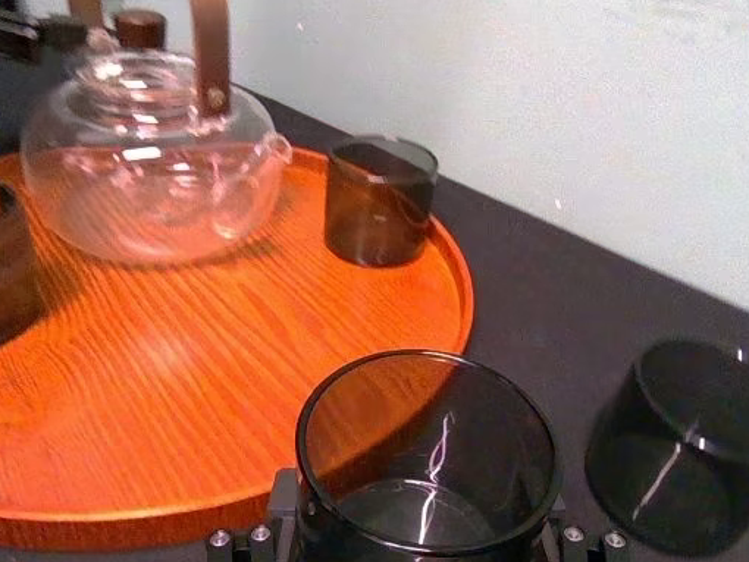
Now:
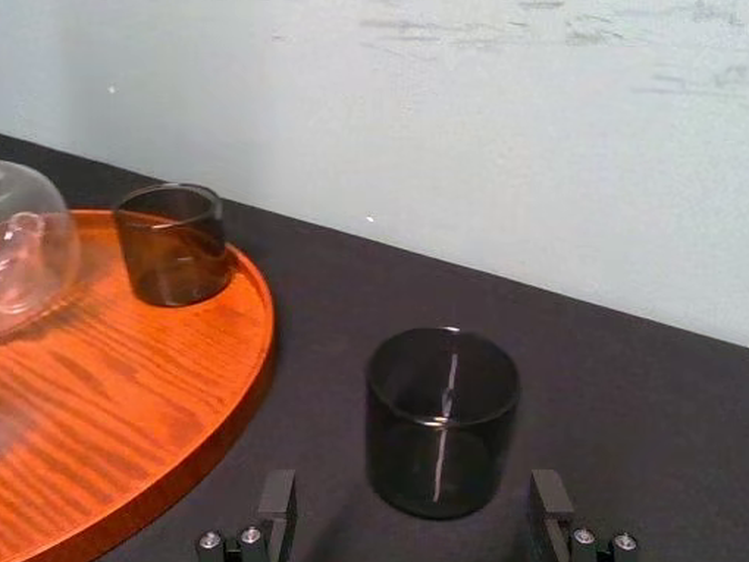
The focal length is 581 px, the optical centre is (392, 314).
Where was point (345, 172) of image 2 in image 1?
[544, 146]
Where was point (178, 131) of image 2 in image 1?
[363, 76]
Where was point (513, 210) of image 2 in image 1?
[736, 218]
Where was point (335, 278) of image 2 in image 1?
[523, 257]
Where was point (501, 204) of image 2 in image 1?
[723, 210]
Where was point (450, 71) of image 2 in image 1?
[705, 52]
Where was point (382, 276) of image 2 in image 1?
[573, 264]
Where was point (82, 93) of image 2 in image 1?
[268, 23]
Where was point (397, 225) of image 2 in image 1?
[588, 212]
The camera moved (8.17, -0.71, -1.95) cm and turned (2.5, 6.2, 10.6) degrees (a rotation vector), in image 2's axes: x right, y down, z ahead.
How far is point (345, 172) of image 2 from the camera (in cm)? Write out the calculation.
Same point in image 1: (544, 146)
Lens distortion: small
With the camera's turn undone = (544, 146) rotated by (-2.5, -6.2, -10.6) degrees = (447, 157)
Shift in x = 447 - 345 = 102 px
Pixels from centre = 447 - 392 = 55 px
Depth = (focal length * move right - pixels from centre * move ahead) / shift = (581 * 8.17 - 55 * (-1.95)) / 102 = (4746.77 - (-107.25)) / 102 = 4854.02 / 102 = 47.6 cm
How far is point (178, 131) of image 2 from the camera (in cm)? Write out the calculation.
Same point in image 1: (363, 76)
Lens distortion: small
With the camera's turn undone = (363, 76) rotated by (-2.5, -6.2, -10.6) degrees = (260, 117)
Shift in x = 260 - 178 = 82 px
Pixels from centre = 260 - 392 = -132 px
Depth = (focal length * move right - pixels from centre * move ahead) / shift = (581 * 8.17 - (-132) * (-1.95)) / 82 = (4746.77 - 257.4) / 82 = 4489.37 / 82 = 54.7 cm
